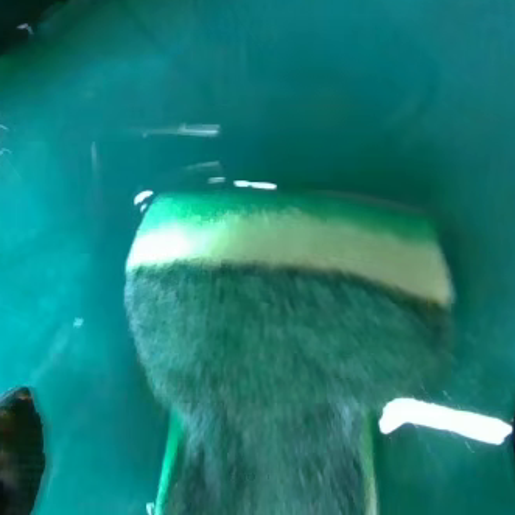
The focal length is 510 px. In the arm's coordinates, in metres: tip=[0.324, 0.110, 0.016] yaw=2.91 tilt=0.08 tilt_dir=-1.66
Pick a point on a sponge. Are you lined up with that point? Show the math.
Sponge: pixel (288, 290)
Going straight down, the gripper lands at: (272, 415)
Offset right in the image ≈ 0.003 m
Offset up in the image ≈ 0.028 m
Image right, in the arm's axes = (cos(yaw), sin(yaw)) = (cos(2.91), sin(2.91)) = (-0.973, 0.230)
Image up, in the arm's axes = (-sin(yaw), cos(yaw)) = (-0.230, -0.973)
Move = offset right × image right + offset up × image up = 0.003 × (-0.973, 0.230) + 0.028 × (-0.230, -0.973) = (-0.009, -0.027) m
Target = tip + move = (0.324, 0.110) + (-0.009, -0.027) = (0.315, 0.083) m
Length of the move = √((-0.009)² + (-0.027)²) = 0.028 m
Lined up (within 0.02 m)? 0.028 ≥ 0.02, so no
